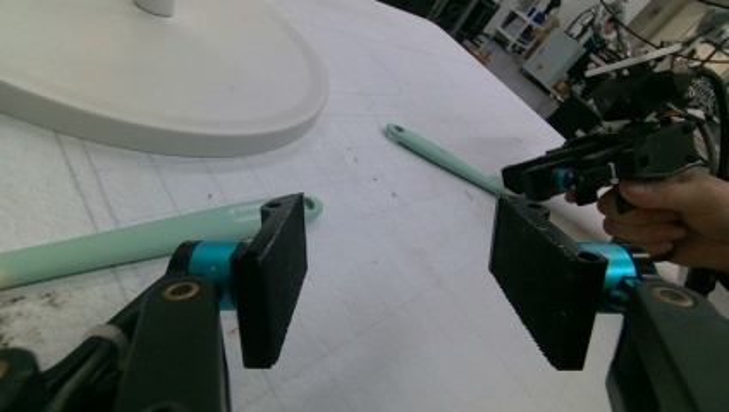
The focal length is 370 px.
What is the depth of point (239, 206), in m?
0.15
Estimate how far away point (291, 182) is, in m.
0.18
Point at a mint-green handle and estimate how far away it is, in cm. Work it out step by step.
Location: (148, 241)
Edge pixels: (131, 227), (138, 259)
Apparent span = sqrt((138 - 131)**2 + (259 - 227)**2) = 33 px
Real span ~ 1.0 cm
Depth = focal length * real span / apparent span = 370 * 1.0 / 33 = 11.2 cm
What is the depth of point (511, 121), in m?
0.47
